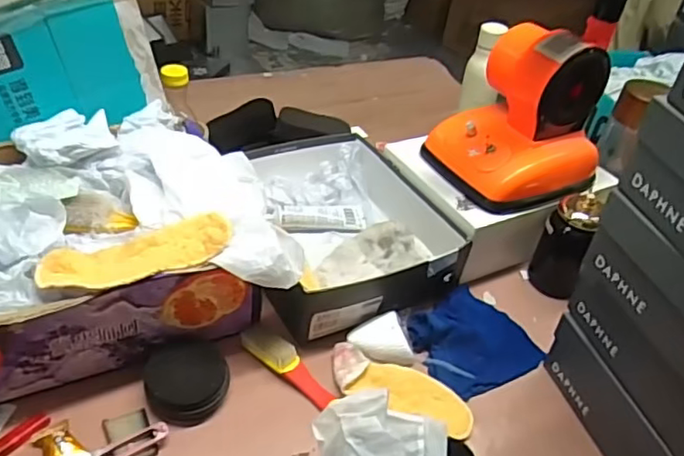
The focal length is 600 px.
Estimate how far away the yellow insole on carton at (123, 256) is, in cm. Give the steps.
Endpoints: (34, 280), (232, 233)
True size ~ 21.9 cm
Size in the image = sqrt((232 - 34)**2 + (280 - 233)**2) = 204 px
Distance from the camera = focal length * true size / size in the image = 600 * 21.9 / 204 = 64.4 cm
